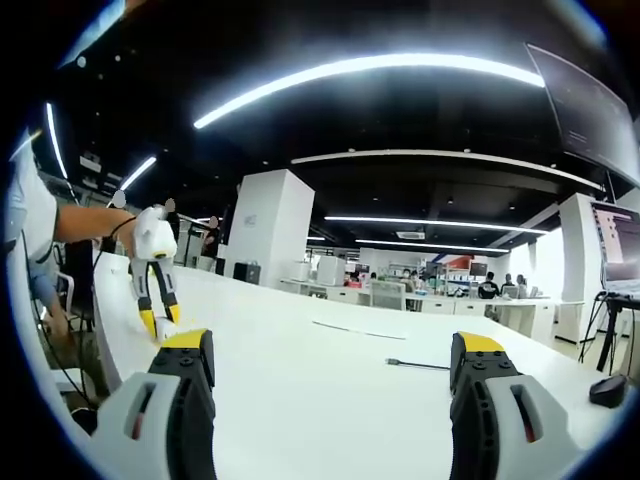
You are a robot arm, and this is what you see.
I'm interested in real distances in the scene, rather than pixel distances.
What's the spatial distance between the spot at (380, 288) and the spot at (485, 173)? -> Straight line: 278 centimeters.
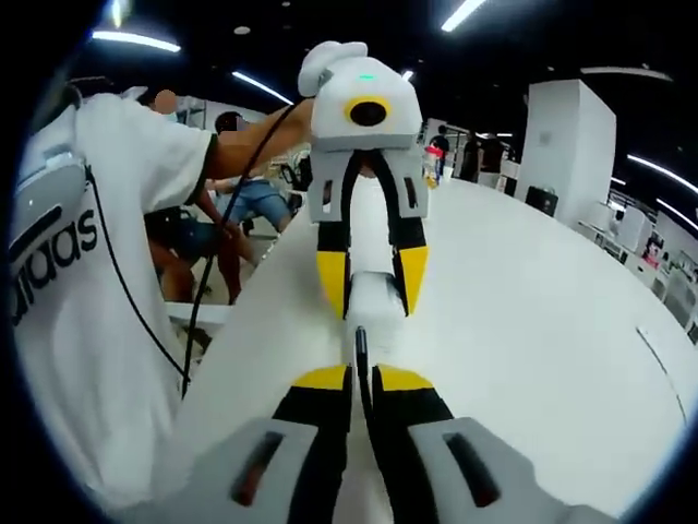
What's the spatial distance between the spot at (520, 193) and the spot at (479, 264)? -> Straight line: 341 centimeters.
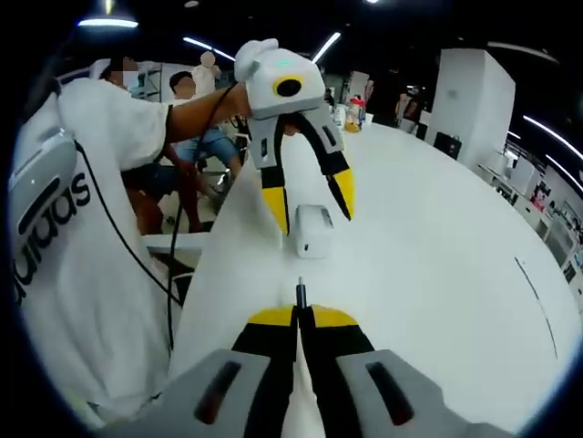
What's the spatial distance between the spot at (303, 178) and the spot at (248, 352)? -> Straight line: 32 centimeters.
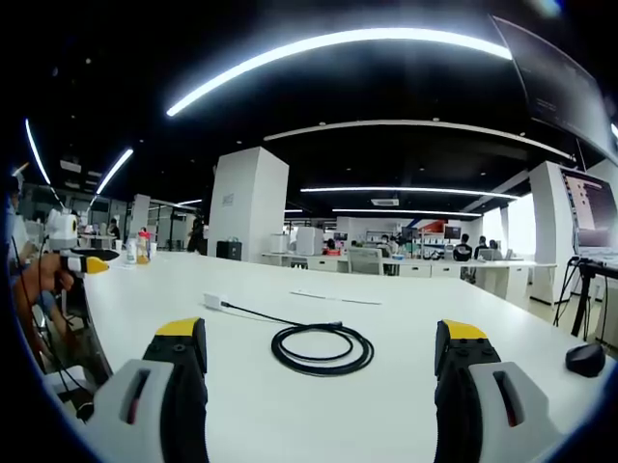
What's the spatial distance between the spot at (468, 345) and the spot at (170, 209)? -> Straight line: 749 centimeters.
